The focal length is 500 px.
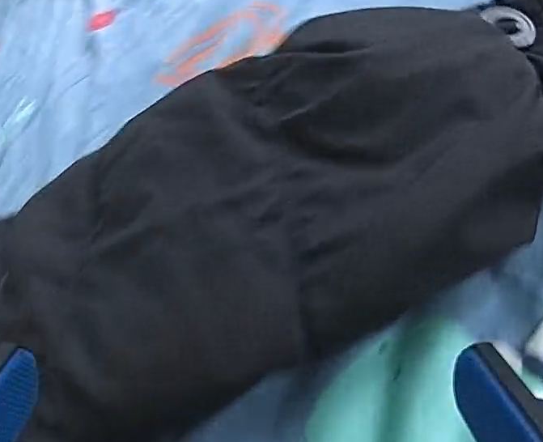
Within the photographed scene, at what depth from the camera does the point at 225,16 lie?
0.386 metres

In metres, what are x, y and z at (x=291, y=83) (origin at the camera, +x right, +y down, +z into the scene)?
(0.010, -0.063, 0.223)

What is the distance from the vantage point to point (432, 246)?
0.170m

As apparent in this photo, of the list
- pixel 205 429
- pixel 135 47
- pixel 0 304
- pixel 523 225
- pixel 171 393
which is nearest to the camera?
pixel 523 225

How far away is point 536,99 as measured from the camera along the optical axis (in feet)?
0.563

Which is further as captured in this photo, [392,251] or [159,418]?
[159,418]

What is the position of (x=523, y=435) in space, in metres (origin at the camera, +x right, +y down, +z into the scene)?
(0.048, 0.041, 0.079)

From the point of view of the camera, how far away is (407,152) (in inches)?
7.35

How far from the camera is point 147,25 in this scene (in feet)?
1.511

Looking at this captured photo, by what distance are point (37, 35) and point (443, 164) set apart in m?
0.700

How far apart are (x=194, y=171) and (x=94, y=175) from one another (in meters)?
0.091

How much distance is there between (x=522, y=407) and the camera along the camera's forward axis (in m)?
0.084

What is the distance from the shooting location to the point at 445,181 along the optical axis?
0.567ft

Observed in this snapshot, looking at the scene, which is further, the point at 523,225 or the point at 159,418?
the point at 159,418

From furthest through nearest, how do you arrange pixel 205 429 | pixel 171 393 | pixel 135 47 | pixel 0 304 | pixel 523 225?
pixel 135 47 → pixel 0 304 → pixel 205 429 → pixel 171 393 → pixel 523 225

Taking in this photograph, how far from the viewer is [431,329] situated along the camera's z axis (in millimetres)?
195

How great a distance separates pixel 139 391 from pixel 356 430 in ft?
0.310

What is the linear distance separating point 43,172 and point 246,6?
248 millimetres

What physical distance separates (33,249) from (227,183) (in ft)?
0.479

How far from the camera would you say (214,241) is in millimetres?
214

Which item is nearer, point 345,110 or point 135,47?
point 345,110

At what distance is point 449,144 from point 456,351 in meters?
0.082

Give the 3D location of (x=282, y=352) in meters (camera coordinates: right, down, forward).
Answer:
(0.004, 0.050, 0.184)
